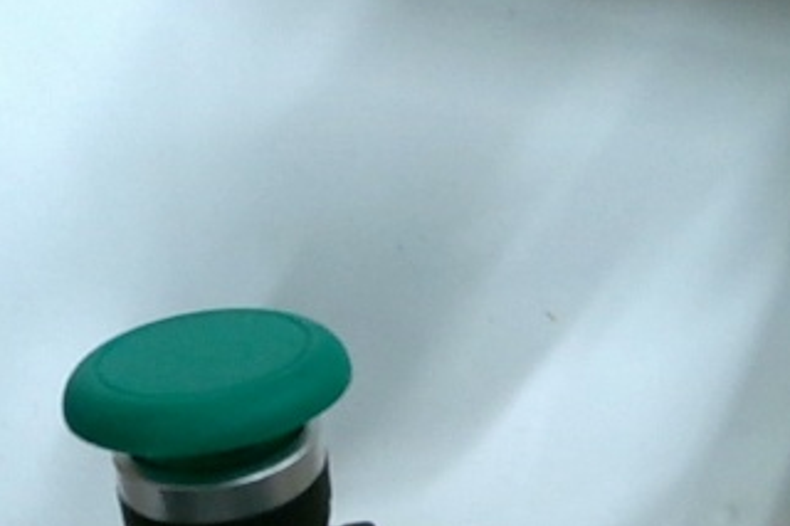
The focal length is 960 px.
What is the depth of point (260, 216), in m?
0.188
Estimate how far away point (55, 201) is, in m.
0.180
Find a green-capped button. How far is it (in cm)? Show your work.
Position in the image: (183, 388)
Opposite edges: (65, 419), (344, 352)
Size in pixels = √((344 - 65)² + (419 - 352)²) = 287 px
True size ≈ 3.9 cm
Distance = focal length × true size / size in pixels = 960 × 3.9 / 287 = 13.0 cm
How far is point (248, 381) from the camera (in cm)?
12.6
